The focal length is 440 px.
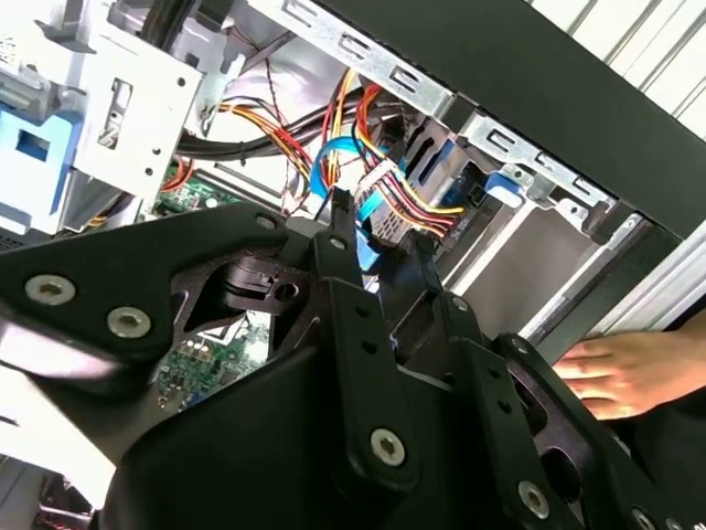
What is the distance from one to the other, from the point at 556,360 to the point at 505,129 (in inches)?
5.22

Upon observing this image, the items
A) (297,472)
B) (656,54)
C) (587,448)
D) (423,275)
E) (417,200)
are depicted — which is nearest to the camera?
(297,472)

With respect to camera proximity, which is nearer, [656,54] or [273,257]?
[273,257]

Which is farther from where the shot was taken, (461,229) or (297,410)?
(461,229)

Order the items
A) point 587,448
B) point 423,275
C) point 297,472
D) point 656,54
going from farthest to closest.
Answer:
point 656,54
point 423,275
point 587,448
point 297,472

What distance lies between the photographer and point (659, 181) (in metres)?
0.187

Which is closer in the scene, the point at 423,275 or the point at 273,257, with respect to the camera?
the point at 273,257

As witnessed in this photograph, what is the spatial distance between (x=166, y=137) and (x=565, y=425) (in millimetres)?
171

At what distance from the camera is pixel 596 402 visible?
442 mm

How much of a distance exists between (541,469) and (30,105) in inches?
8.08

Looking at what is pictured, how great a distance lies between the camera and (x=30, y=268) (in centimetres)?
6.5

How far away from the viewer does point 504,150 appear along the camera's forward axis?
0.182m

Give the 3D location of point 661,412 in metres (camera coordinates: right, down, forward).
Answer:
(0.383, 0.185, 0.533)

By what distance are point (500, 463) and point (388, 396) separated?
0.82 inches

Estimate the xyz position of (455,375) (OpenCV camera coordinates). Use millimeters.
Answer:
(22, 24, 94)

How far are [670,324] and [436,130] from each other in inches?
15.24

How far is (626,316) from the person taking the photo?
1.493ft

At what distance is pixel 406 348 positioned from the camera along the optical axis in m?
0.127

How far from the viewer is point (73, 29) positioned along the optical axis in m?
0.157

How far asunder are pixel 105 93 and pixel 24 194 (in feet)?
0.181

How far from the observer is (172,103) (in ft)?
0.561

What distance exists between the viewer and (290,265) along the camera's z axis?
4.12 inches

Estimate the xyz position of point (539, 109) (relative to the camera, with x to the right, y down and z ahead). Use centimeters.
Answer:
(7.4, -6.0, 17.0)
